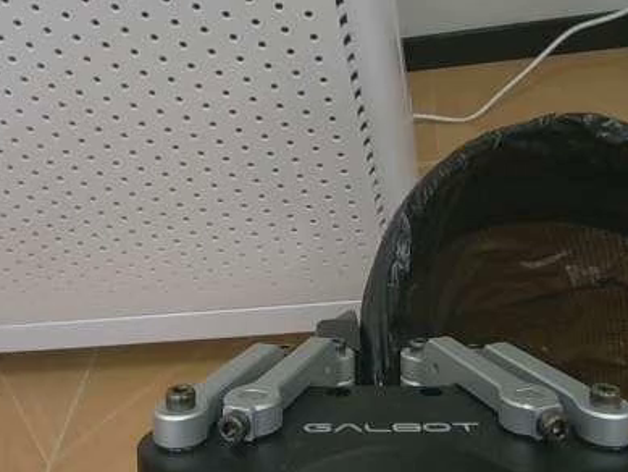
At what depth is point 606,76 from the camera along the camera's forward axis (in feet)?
2.948

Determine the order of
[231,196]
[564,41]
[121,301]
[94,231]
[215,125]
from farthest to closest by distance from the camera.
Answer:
[564,41], [121,301], [94,231], [231,196], [215,125]

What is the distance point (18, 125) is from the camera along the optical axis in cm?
46.5

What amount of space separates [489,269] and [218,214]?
0.872 ft

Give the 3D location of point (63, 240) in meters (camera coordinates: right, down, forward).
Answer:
(-0.213, 0.003, 0.552)

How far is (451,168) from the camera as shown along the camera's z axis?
0.242 meters

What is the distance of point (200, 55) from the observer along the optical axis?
41.1 cm

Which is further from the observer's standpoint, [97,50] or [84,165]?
[84,165]

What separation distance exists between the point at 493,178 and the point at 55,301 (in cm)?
47.7

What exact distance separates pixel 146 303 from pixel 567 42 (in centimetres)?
73.5

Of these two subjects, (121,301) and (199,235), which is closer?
(199,235)

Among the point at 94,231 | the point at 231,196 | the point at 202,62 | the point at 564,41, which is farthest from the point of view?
the point at 564,41

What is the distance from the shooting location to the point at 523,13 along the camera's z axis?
925 millimetres

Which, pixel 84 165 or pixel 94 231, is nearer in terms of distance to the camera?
pixel 84 165

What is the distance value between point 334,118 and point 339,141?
1.9 centimetres

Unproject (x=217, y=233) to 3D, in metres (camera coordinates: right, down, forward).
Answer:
(-0.079, -0.003, 0.531)

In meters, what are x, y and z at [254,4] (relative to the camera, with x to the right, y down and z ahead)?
(-0.037, -0.142, 0.382)

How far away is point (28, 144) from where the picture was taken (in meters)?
0.477

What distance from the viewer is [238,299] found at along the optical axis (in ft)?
1.946

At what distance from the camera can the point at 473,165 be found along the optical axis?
0.839ft

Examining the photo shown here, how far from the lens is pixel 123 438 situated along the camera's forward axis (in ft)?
2.133

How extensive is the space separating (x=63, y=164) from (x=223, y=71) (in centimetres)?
15.8

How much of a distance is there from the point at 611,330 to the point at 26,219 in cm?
45.0
